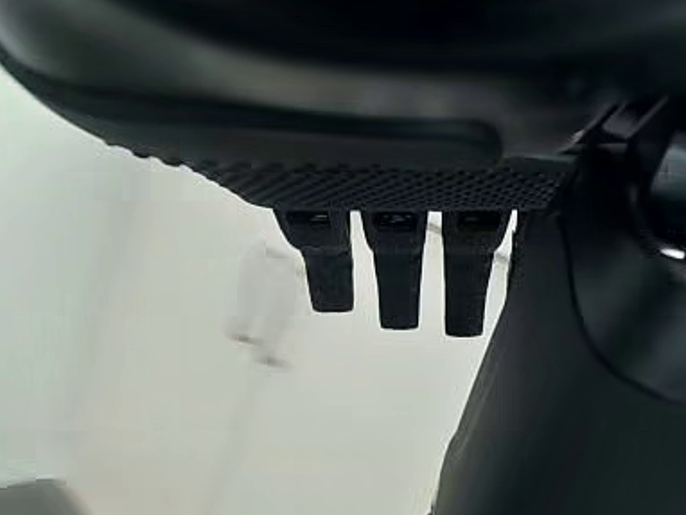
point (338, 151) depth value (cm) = 6.3
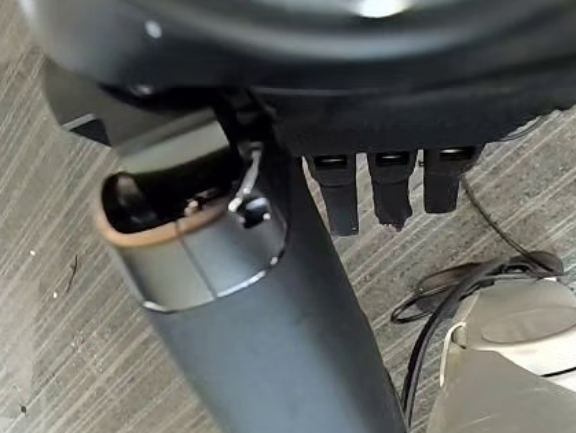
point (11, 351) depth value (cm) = 111.4
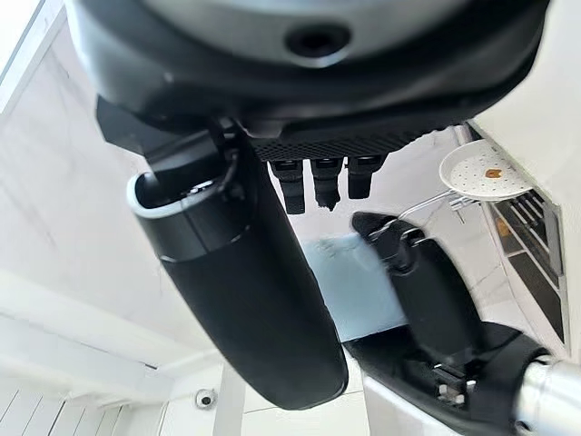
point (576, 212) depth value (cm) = 35.4
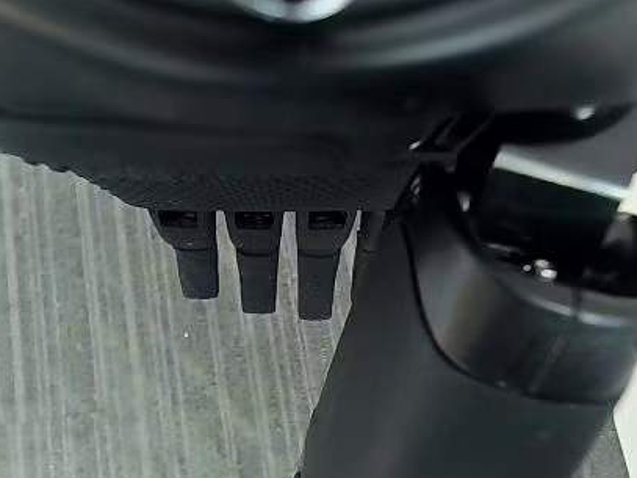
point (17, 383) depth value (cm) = 56.4
